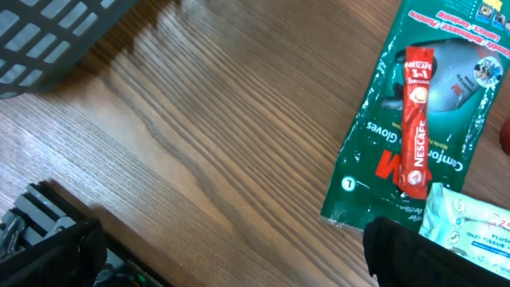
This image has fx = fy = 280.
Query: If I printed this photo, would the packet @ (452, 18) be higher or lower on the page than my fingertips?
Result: Higher.
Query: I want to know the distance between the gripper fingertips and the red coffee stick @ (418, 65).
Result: 11.1 inches.
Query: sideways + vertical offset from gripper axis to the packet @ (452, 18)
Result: Right 8.8 inches, up 2.2 inches.
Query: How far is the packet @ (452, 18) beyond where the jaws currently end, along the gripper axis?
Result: 9.5 inches.
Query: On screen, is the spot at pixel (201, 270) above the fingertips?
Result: No.
